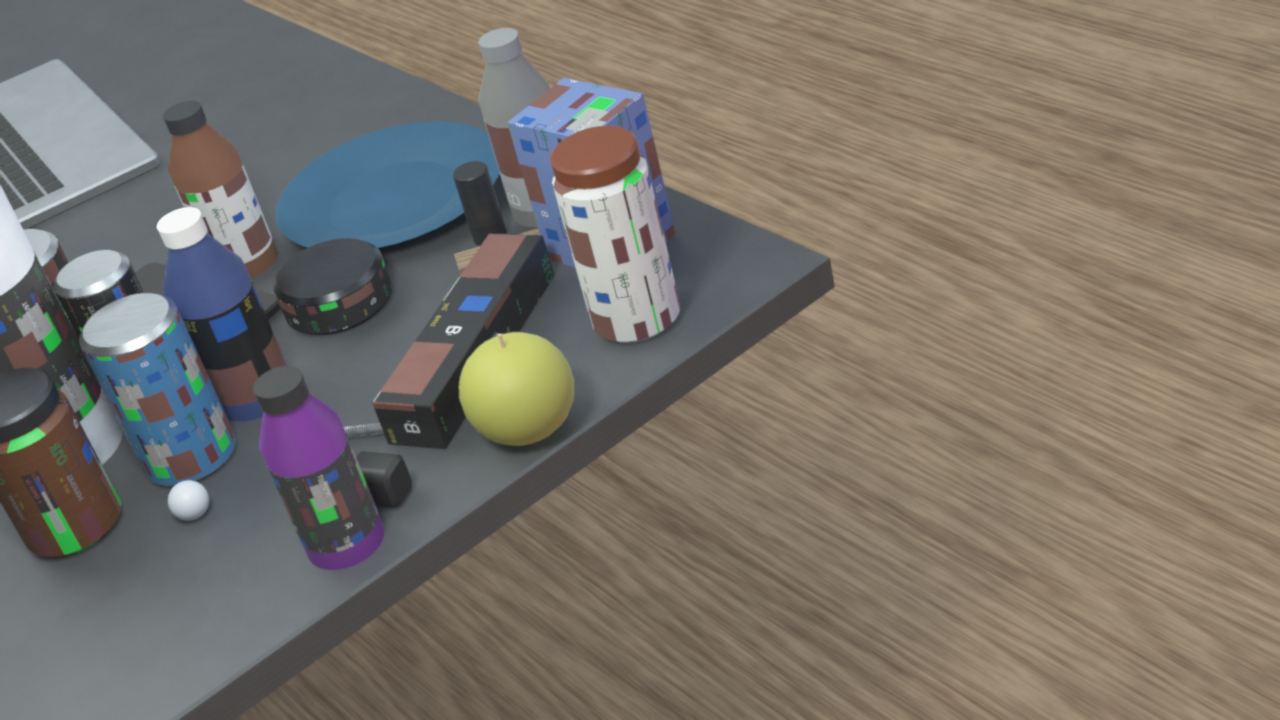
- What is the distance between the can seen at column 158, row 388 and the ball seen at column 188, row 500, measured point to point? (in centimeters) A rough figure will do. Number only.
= 8
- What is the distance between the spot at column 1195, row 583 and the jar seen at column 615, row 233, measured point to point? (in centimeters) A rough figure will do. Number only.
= 94
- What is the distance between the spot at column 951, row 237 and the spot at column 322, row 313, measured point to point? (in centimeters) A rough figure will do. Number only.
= 129
